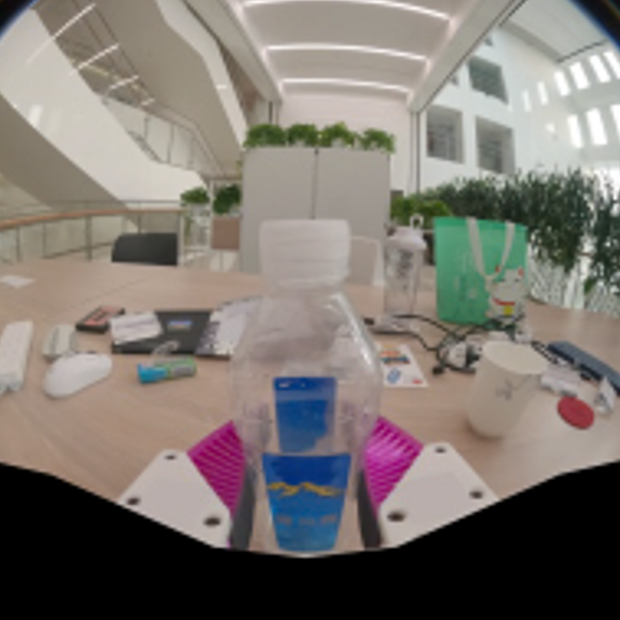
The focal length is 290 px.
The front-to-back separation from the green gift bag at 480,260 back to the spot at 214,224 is 2.43 meters.
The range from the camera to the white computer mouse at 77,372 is 0.27 meters.
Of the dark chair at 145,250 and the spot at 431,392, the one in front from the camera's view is the spot at 431,392.
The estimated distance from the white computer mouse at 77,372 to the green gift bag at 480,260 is 0.78 meters.
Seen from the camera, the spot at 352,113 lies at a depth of 6.11 meters.
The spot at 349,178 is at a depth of 2.72 meters.
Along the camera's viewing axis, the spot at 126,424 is 0.24 meters out.
